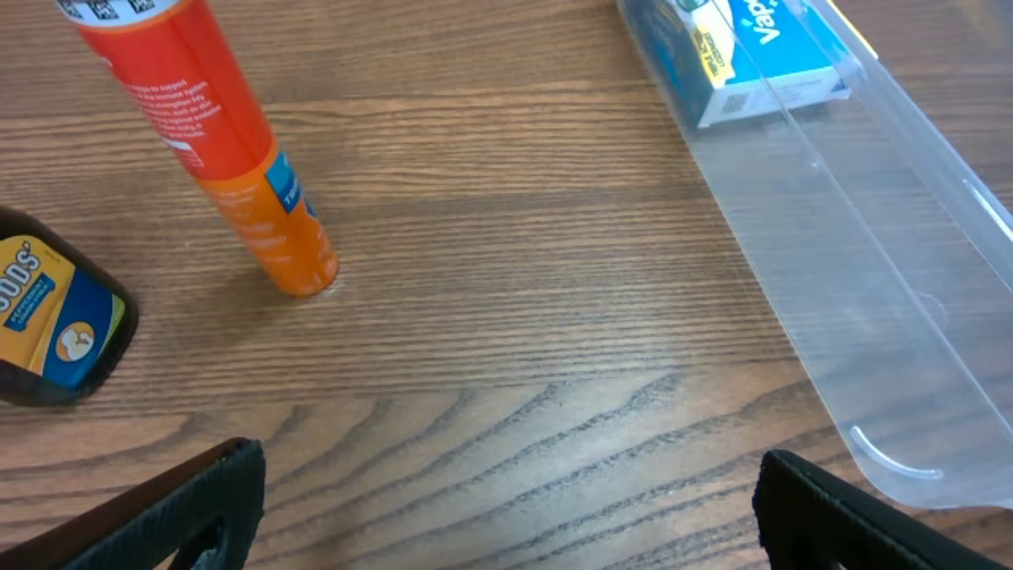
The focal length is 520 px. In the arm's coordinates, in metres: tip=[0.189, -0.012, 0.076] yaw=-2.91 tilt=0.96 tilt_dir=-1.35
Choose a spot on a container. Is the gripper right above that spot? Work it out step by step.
Container: pixel (825, 239)
Going straight down, the gripper lands at: (499, 515)
Offset right in the image ≈ 0.141 m
Offset up in the image ≈ 0.112 m
Image right, in the arm's axes = (cos(yaw), sin(yaw)) = (cos(-2.91), sin(-2.91)) = (-0.973, -0.230)
Image up, in the arm's axes = (-sin(yaw), cos(yaw)) = (0.230, -0.973)
Move = offset right × image right + offset up × image up = 0.141 × (-0.973, -0.230) + 0.112 × (0.230, -0.973) = (-0.111, -0.141) m
New position = tip + move = (0.189, -0.012) + (-0.111, -0.141) = (0.078, -0.153) m
Distance to move = √((-0.111)² + (-0.141)²) = 0.179 m
Lined up (within 0.02 m)? 0.179 ≥ 0.02, so no
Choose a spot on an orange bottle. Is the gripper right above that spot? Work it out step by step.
Orange bottle: pixel (155, 38)
Going straight down, the gripper lands at: (499, 515)
Offset right in the image ≈ -0.082 m
Offset up in the image ≈ 0.090 m
Image right, in the arm's axes = (cos(yaw), sin(yaw)) = (cos(-2.91), sin(-2.91)) = (-0.973, -0.230)
Image up, in the arm's axes = (-sin(yaw), cos(yaw)) = (0.230, -0.973)
Move = offset right × image right + offset up × image up = -0.082 × (-0.973, -0.230) + 0.090 × (0.230, -0.973) = (0.100, -0.069) m
New position = tip + move = (0.189, -0.012) + (0.100, -0.069) = (0.289, -0.081) m
Distance to move = √(0.100² + (-0.069)²) = 0.121 m
Lined up (within 0.02 m)? 0.121 ≥ 0.02, so no
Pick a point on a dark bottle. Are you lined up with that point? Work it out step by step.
Dark bottle: pixel (68, 309)
Going straight down, the gripper lands at: (499, 515)
Offset right in the image ≈ -0.148 m
Offset up in the image ≈ 0.060 m
Image right, in the arm's axes = (cos(yaw), sin(yaw)) = (cos(-2.91), sin(-2.91)) = (-0.973, -0.230)
Image up, in the arm's axes = (-sin(yaw), cos(yaw)) = (0.230, -0.973)
Move = offset right × image right + offset up × image up = -0.148 × (-0.973, -0.230) + 0.060 × (0.230, -0.973) = (0.158, -0.024) m
New position = tip + move = (0.189, -0.012) + (0.158, -0.024) = (0.347, -0.036) m
Distance to move = √(0.158² + (-0.024)²) = 0.160 m
Lined up (within 0.02 m)? 0.160 ≥ 0.02, so no
